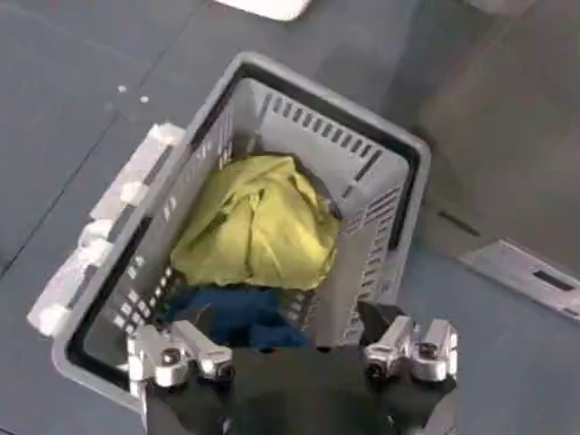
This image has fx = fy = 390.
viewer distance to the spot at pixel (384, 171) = 56.8cm
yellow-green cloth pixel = (255, 224)
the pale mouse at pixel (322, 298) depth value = no pale mouse in this image
